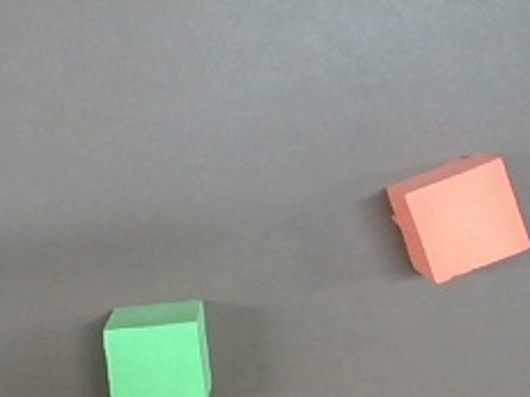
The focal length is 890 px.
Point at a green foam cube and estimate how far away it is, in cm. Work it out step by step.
Pixel: (154, 359)
Edges: (105, 366), (206, 357)
Apparent size = √((206 - 105)² + (366 - 357)²) = 101 px
True size ≈ 6.2 cm
Depth = focal length × true size / apparent size = 890 × 6.2 / 101 = 54.6 cm
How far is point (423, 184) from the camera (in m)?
0.541
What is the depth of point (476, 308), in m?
0.599
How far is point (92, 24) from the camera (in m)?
0.576
